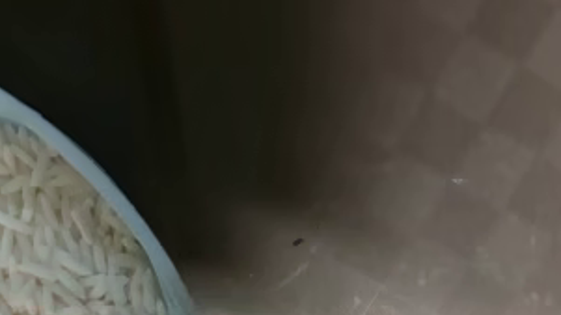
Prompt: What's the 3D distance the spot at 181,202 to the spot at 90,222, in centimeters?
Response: 1.8 centimeters

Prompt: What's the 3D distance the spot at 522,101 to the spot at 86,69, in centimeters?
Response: 8.2 centimeters

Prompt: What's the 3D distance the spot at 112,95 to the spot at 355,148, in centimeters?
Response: 4.7 centimeters

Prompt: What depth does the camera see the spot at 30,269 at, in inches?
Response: 4.2 inches

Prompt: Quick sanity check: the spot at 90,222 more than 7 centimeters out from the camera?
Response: Yes

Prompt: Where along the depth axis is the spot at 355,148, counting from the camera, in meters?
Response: 0.119 meters

